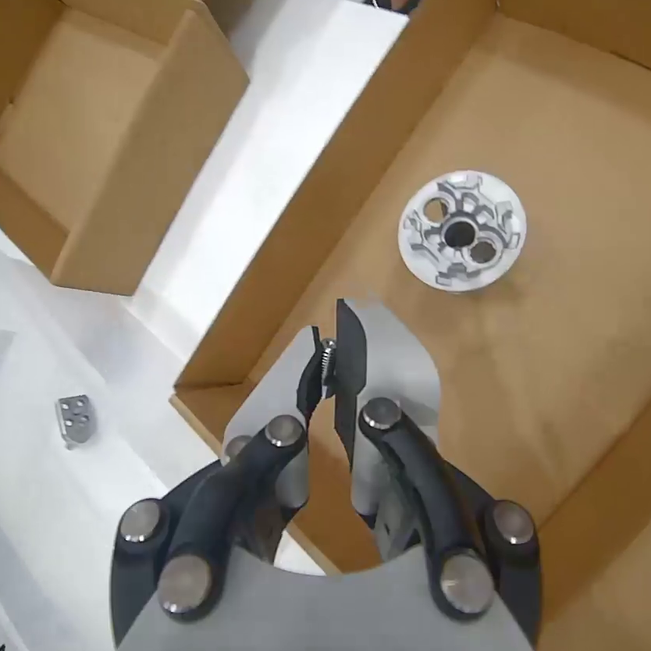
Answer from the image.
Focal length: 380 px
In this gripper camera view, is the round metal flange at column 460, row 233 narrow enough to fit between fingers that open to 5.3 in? yes
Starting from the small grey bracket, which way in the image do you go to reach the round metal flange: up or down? up
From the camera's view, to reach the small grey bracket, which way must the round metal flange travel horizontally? left
